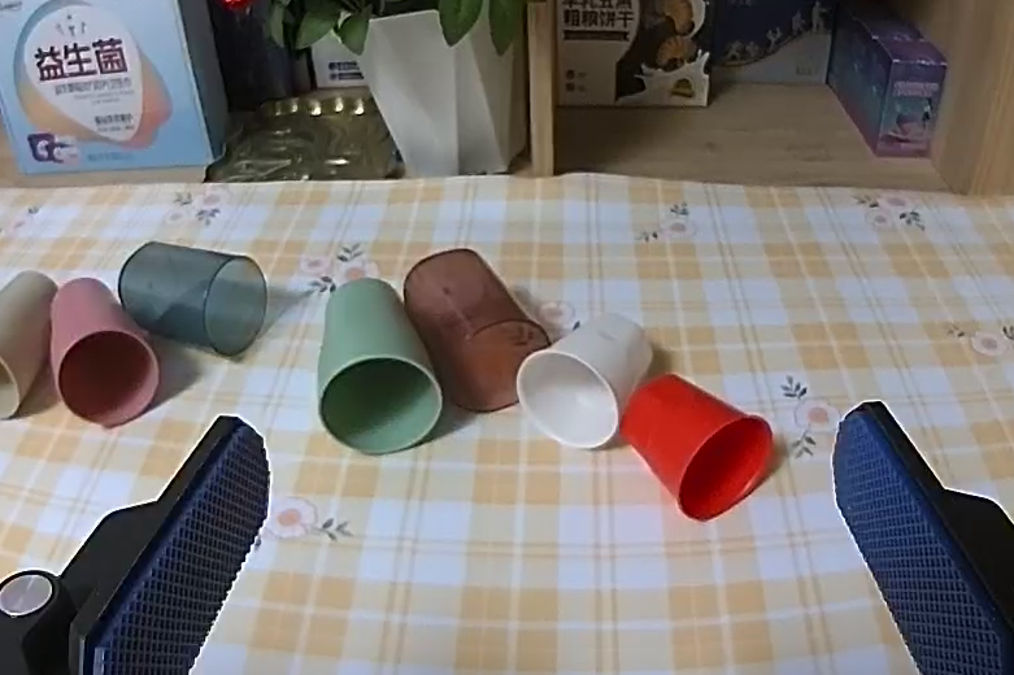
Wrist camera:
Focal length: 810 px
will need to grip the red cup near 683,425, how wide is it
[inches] 2.1 in.
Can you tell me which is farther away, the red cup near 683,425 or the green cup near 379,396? The green cup.
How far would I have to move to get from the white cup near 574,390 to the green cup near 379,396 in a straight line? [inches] 4.8 in.
